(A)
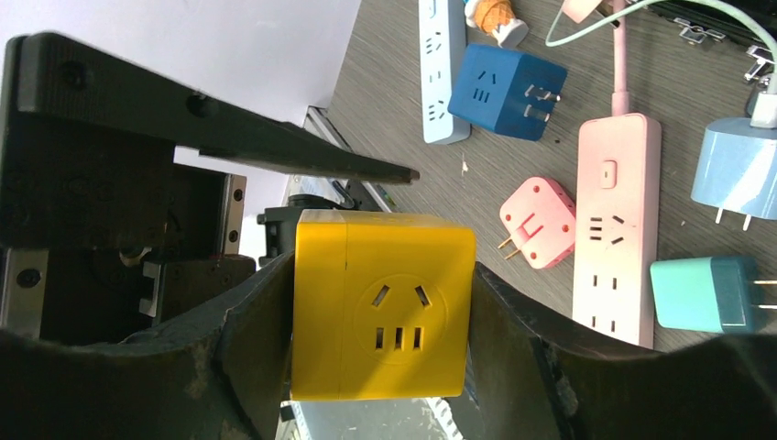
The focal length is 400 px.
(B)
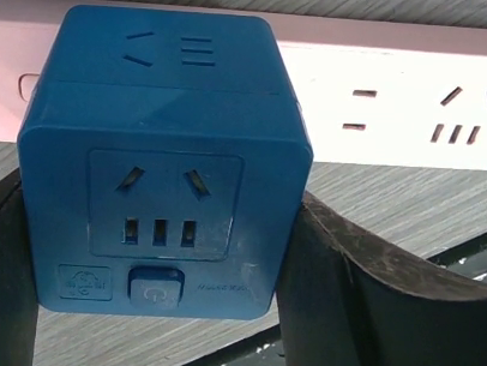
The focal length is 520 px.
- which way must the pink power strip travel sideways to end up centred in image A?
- Left.
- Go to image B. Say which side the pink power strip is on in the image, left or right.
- Right.
